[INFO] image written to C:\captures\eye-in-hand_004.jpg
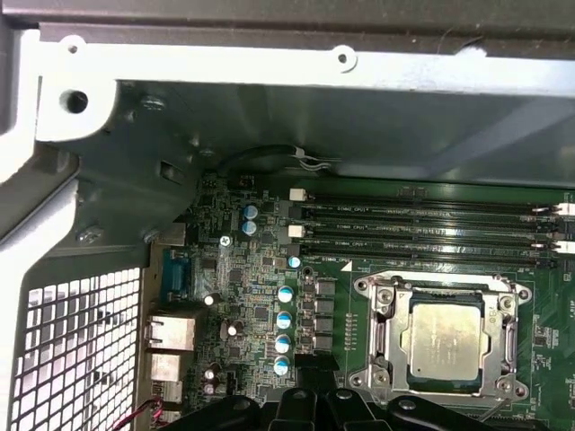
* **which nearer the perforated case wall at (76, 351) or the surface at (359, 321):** perforated case wall at (76, 351)
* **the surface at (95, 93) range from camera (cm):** 6.7
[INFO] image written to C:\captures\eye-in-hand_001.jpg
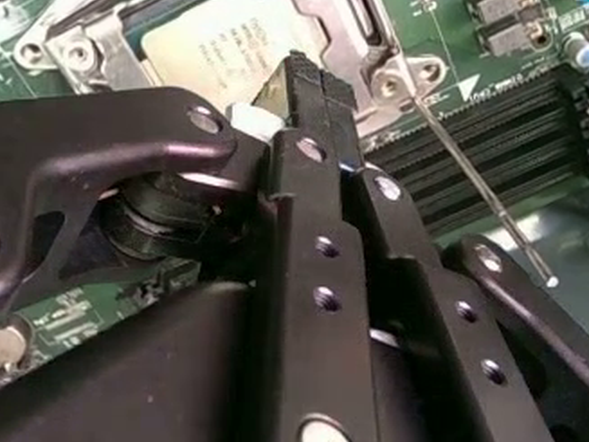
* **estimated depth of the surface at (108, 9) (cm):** 17.3
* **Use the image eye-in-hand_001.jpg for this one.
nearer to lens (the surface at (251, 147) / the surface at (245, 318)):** surface at (245, 318)
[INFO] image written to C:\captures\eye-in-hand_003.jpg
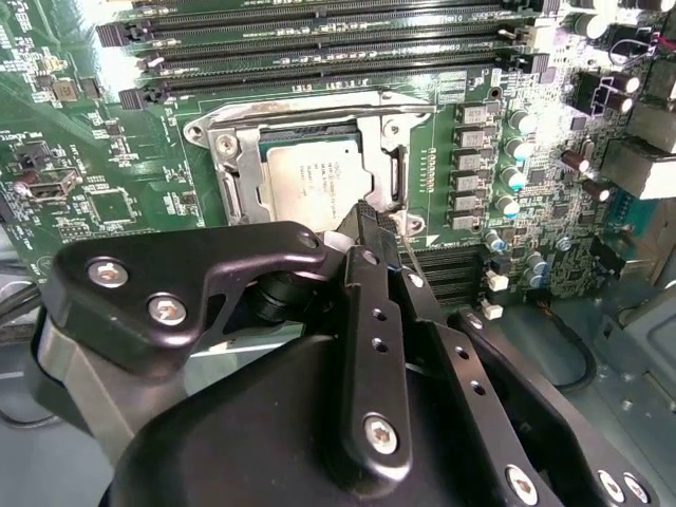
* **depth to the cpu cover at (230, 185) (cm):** 17.8
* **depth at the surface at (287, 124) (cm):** 17.0
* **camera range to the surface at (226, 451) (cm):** 6.0
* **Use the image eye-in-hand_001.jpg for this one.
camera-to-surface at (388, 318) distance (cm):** 10.5
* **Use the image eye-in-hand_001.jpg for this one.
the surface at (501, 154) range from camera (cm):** 21.8
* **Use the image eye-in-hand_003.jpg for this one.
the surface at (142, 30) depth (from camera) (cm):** 14.2
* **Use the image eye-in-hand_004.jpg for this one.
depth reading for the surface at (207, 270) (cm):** 21.4
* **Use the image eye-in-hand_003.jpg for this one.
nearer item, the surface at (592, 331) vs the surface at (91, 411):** surface at (91, 411)
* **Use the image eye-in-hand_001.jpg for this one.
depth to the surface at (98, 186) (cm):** 9.6
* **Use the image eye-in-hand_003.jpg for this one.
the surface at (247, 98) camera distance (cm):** 16.5
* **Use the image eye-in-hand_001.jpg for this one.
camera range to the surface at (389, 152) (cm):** 21.2
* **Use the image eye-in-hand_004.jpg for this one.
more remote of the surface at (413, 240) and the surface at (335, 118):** surface at (413, 240)
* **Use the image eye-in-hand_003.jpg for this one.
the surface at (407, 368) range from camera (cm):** 9.4
